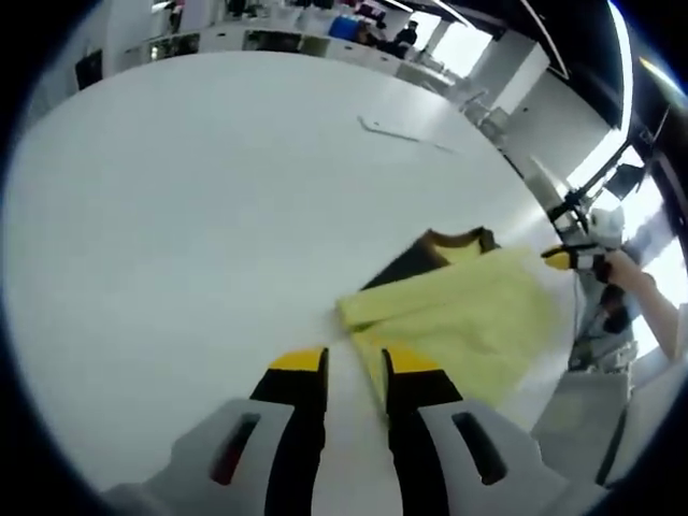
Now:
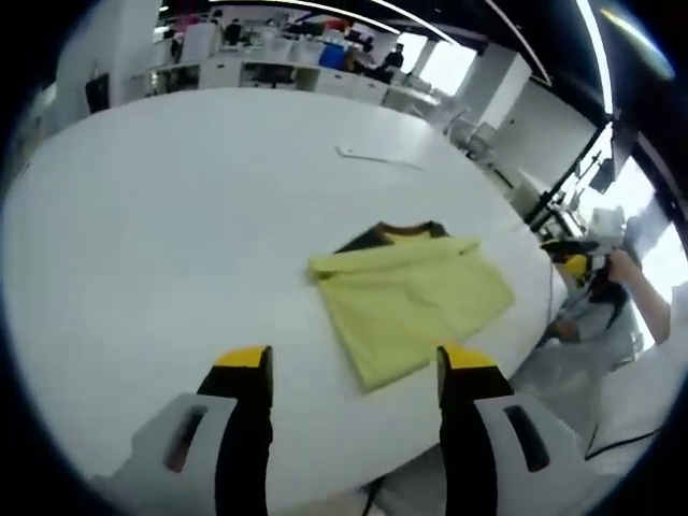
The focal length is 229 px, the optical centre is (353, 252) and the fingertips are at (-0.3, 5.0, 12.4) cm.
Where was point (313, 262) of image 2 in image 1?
[345, 309]
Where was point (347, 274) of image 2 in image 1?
[393, 319]
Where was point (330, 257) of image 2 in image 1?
[367, 294]
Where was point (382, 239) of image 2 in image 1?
[432, 255]
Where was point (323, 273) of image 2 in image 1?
[360, 324]
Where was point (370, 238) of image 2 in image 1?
[418, 254]
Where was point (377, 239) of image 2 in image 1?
[427, 255]
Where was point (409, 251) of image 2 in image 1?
[464, 273]
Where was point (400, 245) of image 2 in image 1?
[455, 266]
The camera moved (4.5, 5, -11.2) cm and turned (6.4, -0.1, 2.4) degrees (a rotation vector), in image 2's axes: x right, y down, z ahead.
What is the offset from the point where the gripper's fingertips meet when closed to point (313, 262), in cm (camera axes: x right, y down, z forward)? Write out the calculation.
In image 1: (345, 309)
Lens distortion: small
Corrected for the turn = (345, 309) rotated by (-6.4, 0.1, -2.4) degrees = (348, 337)
Parallax in y = 337 - 262 = 75 px
Pixels from centre = 337 - 252 = 85 px
Depth = (focal length * move down - pixels from centre * move ahead) / parallax = (229 * 5 - 85 * (-11.2)) / 75 = (1145 - (-952)) / 75 = 2097 / 75 = 28.0 cm
Right of the camera = (x - centre x) * depth / focal length = (313 - 353) * 28.0 / 229 = -4.9 cm
Down from the camera = (y - centre y) * depth / focal length = (262 - 252) * 28.0 / 229 = 1.2 cm
From the fingertips = (right, down, depth) - fingertips = (-4.9, 1.2, 28.0) - (-0.3, 5.0, 12.4) = (-4.6, -3.8, 15.6) cm
Between the fingers? no
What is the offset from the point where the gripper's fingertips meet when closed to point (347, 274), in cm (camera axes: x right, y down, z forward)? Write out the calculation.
In image 1: (393, 319)
Lens distortion: small
Corrected for the turn = (393, 319) rotated by (-6.4, 0.1, -2.4) degrees = (398, 346)
Parallax in y = 346 - 274 = 72 px
Pixels from centre = 346 - 252 = 94 px
Depth = (focal length * move down - pixels from centre * move ahead) / parallax = (229 * 5 - 94 * (-11.2)) / 72 = (1145 - (-1052.8)) / 72 = 2197.8 / 72 = 30.5 cm
Right of the camera = (x - centre x) * depth / focal length = (347 - 353) * 30.5 / 229 = -0.8 cm
Down from the camera = (y - centre y) * depth / focal length = (274 - 252) * 30.5 / 229 = 2.9 cm
From the fingertips = (right, down, depth) - fingertips = (-0.8, 2.9, 30.5) - (-0.3, 5.0, 12.4) = (-0.5, -2.1, 18.1) cm
Between the fingers? no
